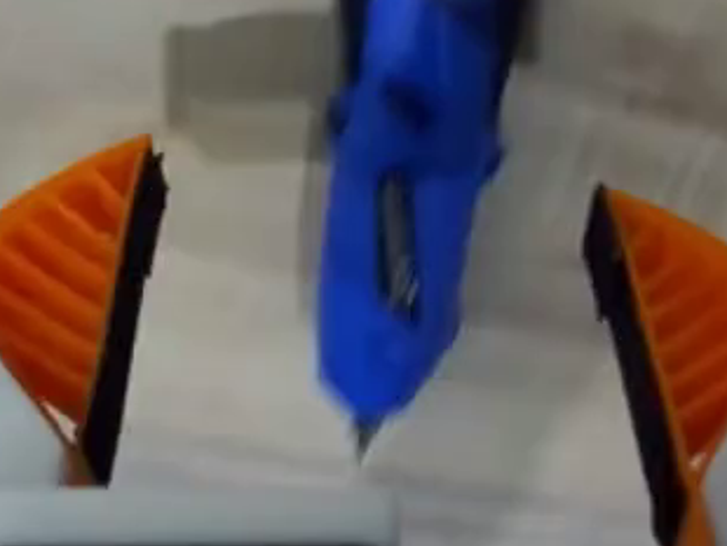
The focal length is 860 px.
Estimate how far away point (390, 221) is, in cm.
25.3
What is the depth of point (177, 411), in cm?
33.3
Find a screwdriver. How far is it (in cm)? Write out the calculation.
Position in the image: (413, 111)
Edges: (335, 97), (501, 111)
Span in pixels = √((501 - 335)² + (111 - 97)²) = 167 px
Physical span ≈ 4.9 cm
Distance = focal length × physical span / span in pixels = 860 × 4.9 / 167 = 25.2 cm
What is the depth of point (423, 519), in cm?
36.0
